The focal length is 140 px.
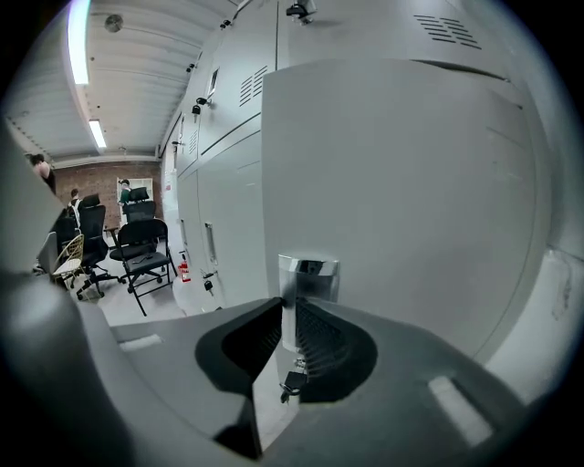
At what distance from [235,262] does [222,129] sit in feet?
0.87

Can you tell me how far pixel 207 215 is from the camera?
302mm

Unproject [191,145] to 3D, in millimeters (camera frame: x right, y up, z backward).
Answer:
(-302, 261, -326)

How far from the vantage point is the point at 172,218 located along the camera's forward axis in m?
1.18

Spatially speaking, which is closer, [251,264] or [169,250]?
[251,264]

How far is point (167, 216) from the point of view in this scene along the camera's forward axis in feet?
3.79

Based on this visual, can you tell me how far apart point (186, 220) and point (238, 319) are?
1.661 feet

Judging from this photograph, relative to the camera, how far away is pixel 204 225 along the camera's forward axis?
32.2 cm

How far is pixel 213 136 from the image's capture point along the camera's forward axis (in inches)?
9.53

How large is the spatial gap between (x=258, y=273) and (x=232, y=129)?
25.6cm

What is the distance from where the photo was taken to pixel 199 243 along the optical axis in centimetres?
37.4

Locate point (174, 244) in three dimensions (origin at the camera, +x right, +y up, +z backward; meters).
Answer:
(-1.225, -0.150, -1.206)

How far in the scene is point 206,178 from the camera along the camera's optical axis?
27.9cm

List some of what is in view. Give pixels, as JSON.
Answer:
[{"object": "small key", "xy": [290, 384]}, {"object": "grey locker door", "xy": [401, 202]}]

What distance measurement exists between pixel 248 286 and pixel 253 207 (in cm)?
15.4

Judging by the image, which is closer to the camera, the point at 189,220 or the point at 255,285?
the point at 255,285

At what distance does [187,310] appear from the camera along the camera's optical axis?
61.0 cm

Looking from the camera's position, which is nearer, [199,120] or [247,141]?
[247,141]
